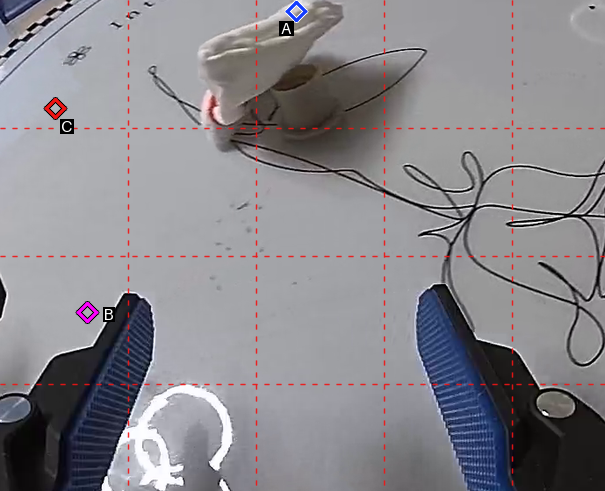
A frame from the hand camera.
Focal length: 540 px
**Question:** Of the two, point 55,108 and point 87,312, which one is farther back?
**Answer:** point 55,108

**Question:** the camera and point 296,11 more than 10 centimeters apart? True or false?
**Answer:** true

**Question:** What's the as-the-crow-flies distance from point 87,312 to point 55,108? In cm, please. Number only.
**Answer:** 18.1

